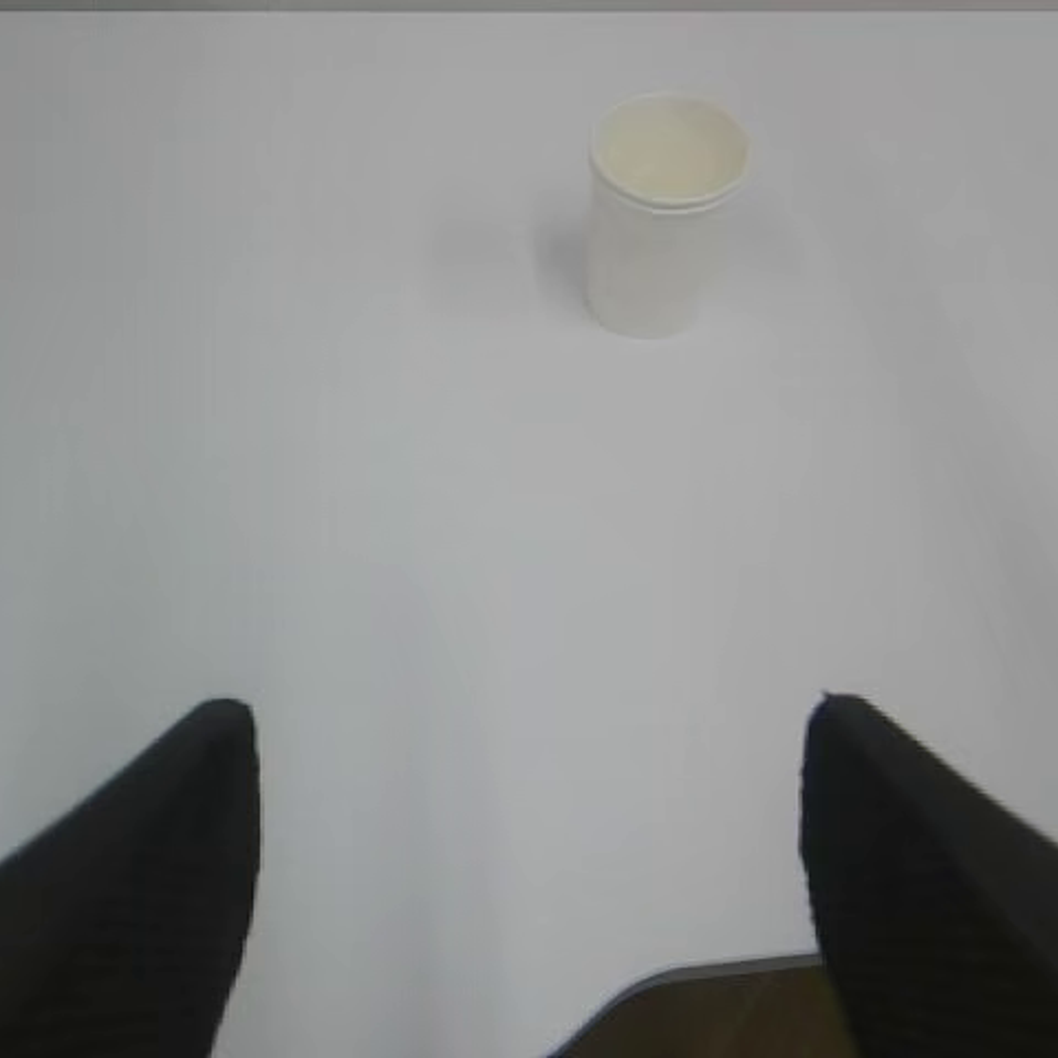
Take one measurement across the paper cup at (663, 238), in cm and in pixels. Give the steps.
Physical size ≈ 10.4 cm
Endpoints: (658, 335), (672, 95)
Apparent size = √((672 − 658)² + (335 − 95)²) = 240 px
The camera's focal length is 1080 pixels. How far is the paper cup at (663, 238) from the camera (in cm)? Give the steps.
Distance = focal length × physical size / apparent size = 1080 × 10.4 / 240 = 46.8 cm
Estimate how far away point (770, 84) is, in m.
0.642
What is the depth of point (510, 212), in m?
0.559
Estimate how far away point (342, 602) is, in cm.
41.0
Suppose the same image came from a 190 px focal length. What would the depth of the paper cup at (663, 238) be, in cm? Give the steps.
Distance = focal length × physical size / apparent size = 190 × 10.4 / 240 = 8.2 cm
